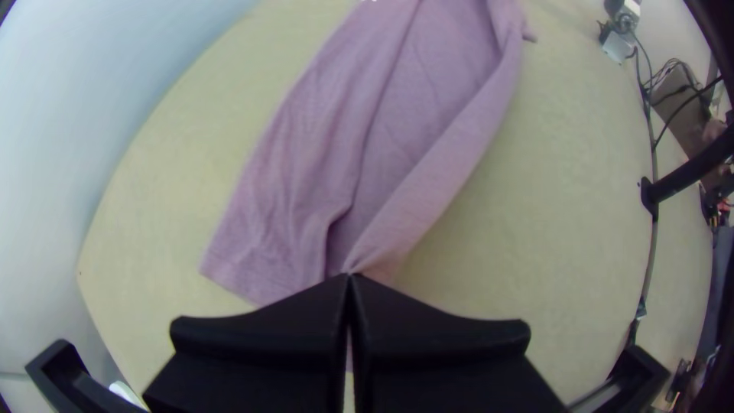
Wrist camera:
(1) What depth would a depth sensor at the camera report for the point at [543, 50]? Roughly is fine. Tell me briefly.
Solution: The point at [543, 50] is at a depth of 258 millimeters.
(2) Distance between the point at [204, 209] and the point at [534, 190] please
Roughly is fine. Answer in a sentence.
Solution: Measured point to point, the point at [204, 209] and the point at [534, 190] are 343 millimeters apart.
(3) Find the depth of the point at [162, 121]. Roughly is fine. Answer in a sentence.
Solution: The point at [162, 121] lies at roughly 325 millimeters from the camera.
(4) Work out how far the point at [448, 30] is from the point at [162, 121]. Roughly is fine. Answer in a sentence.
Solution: Taking depth into account, the point at [448, 30] and the point at [162, 121] are 451 millimeters apart.
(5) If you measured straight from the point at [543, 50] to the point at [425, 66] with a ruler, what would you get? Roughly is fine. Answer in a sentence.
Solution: The point at [543, 50] and the point at [425, 66] are 213 millimeters apart.
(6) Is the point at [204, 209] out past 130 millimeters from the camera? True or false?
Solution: True.
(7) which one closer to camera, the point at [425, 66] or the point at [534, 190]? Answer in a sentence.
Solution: Comparing the point at [425, 66] and the point at [534, 190], the smaller distance from the camera belongs to the point at [534, 190].
